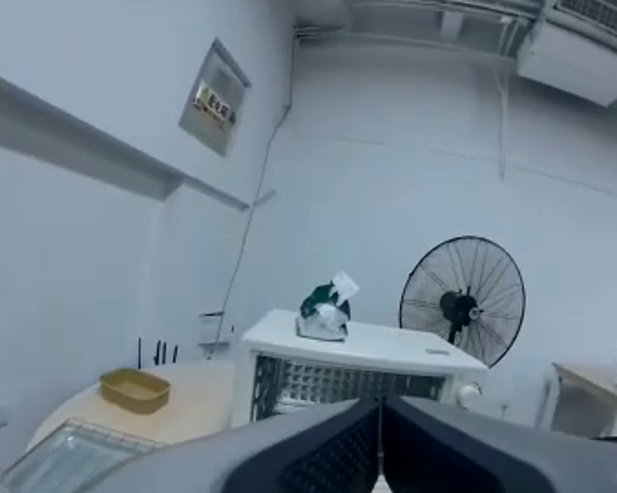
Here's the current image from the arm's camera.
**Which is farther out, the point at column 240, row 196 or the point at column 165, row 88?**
The point at column 240, row 196.

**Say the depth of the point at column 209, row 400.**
Approximately 68 cm.

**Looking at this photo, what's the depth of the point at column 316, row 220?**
Approximately 201 cm.

